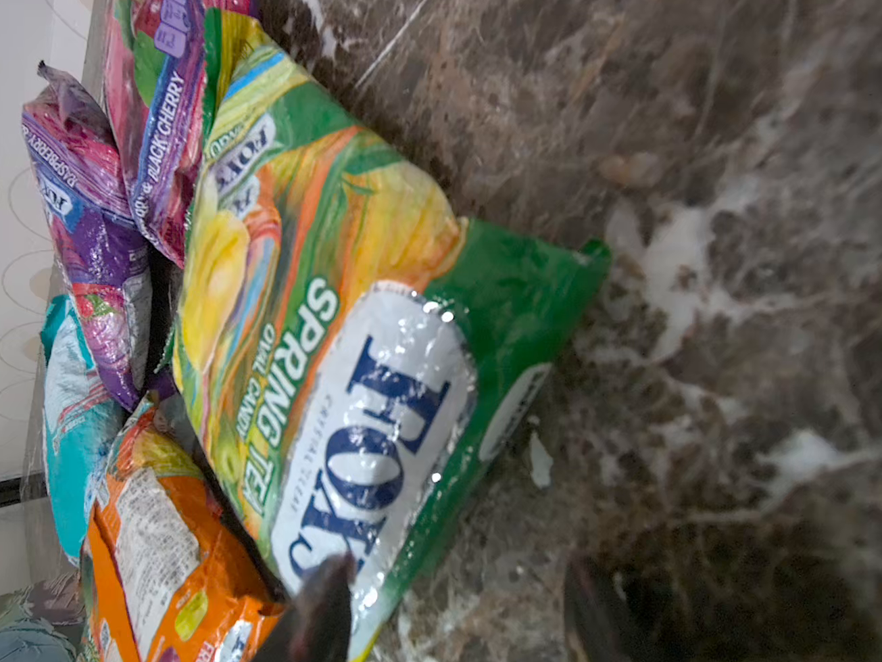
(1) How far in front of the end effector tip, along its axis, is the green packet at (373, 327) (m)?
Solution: about 0.02 meters
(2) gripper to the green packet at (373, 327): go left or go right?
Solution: left
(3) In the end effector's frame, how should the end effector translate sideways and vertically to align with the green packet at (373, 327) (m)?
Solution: left by 0.02 meters / up by 0.05 meters
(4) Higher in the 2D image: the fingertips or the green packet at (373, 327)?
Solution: the green packet at (373, 327)
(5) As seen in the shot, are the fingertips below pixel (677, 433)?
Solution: yes
